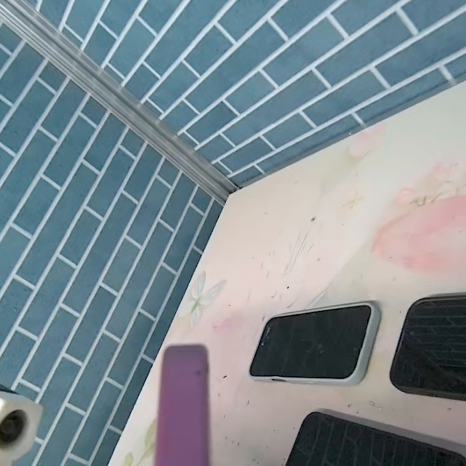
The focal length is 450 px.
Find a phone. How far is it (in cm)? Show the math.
Location: (313, 344)
Endpoints: (313, 383), (315, 309)
Size in pixels = sqrt((315 - 313)^2 + (383 - 309)^2) = 74 px
Actual size ≈ 7.5 cm
Depth = focal length * actual size / size in pixels = 450 * 7.5 / 74 = 45.6 cm
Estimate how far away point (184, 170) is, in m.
0.853
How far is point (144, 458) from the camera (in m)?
0.615
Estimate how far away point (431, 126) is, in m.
0.480
